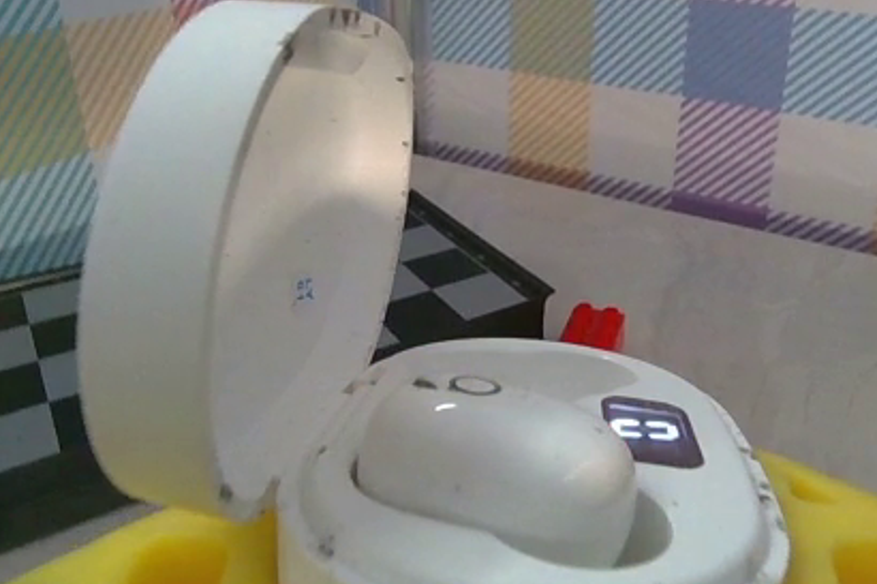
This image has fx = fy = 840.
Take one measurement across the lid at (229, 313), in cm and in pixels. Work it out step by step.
Actual size: about 3.9 cm
Edge pixels: (191, 507), (291, 6)
Size in the image = sqrt((291 - 191)^2 + (507 - 6)^2) = 511 px
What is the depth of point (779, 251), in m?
0.635
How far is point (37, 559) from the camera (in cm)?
34.8
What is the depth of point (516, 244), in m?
0.635
